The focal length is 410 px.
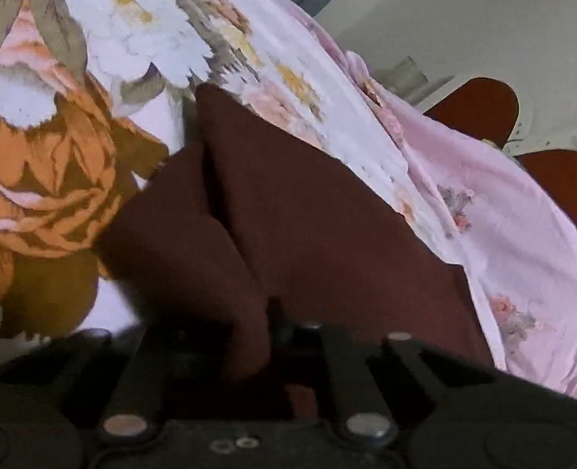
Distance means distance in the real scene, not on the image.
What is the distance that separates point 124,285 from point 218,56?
0.199 metres

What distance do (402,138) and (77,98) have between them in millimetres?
732

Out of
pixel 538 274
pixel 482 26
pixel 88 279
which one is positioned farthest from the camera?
pixel 482 26

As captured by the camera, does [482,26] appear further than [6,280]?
Yes

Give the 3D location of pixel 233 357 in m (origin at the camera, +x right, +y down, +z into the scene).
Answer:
(-0.014, 0.033, 0.106)

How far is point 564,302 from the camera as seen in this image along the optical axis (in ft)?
2.257

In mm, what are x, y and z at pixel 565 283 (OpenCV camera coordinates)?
(565, 105, 698)

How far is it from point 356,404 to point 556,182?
141.4cm

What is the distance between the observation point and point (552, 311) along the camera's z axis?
68.8 centimetres

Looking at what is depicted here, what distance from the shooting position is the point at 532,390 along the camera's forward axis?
67mm

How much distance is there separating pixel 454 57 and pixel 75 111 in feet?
5.679

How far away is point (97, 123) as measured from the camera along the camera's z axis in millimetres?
123

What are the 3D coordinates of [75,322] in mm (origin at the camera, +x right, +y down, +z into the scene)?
(-52, 23, 91)

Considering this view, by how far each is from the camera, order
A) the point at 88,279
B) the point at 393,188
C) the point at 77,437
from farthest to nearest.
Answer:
the point at 393,188 > the point at 88,279 > the point at 77,437

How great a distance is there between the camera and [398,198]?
499 millimetres

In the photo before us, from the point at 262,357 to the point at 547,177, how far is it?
139.8 cm

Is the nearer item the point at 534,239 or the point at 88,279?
the point at 88,279

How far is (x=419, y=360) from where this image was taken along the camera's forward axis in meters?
0.088

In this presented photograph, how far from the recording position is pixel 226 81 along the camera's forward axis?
9.45 inches

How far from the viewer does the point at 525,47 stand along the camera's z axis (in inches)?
52.58

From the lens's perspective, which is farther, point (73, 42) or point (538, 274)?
point (538, 274)

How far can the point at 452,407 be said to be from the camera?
0.216 feet

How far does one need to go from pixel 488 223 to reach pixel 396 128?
27.7 centimetres
